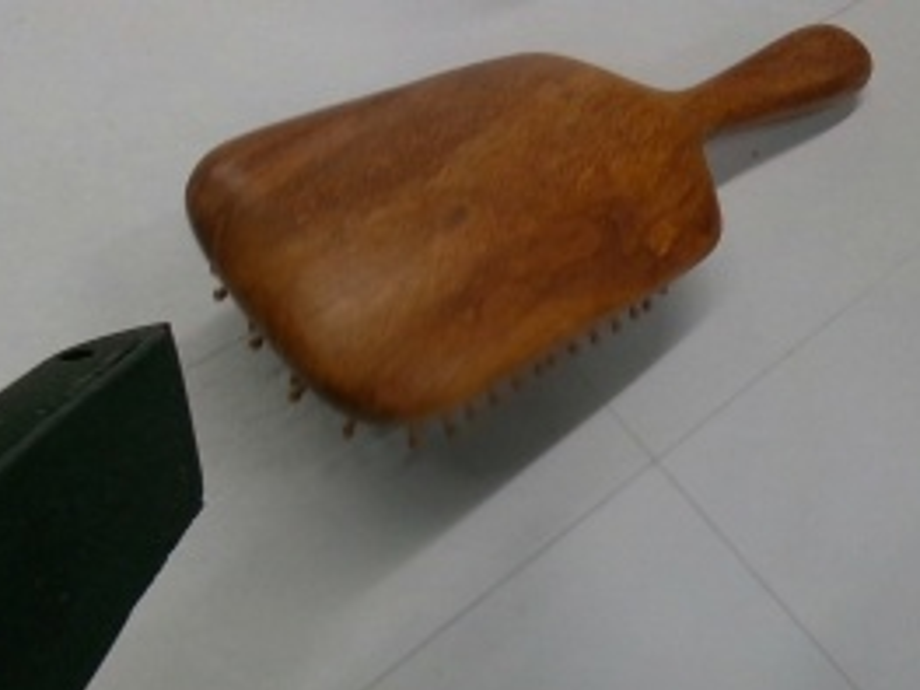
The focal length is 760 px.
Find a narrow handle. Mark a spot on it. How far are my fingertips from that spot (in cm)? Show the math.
Where the fingertips would meet: at (558, 387), depth ≈ 10.8 cm
Narrow handle: at (806, 71), depth ≈ 24.6 cm
Forward = object depth - fingertip depth = 24.6 - 10.8 = 13.8 cm
Right of the fingertips ≈ 8.7 cm
Down from the fingertips ≈ -10.9 cm
Straight-line distance = √(forward² + right² + down²) = √(13.8² + 8.7² + (-10.9)²) = 19.6 cm
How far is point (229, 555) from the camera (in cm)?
18.0
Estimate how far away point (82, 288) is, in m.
0.20
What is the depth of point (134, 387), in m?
0.08
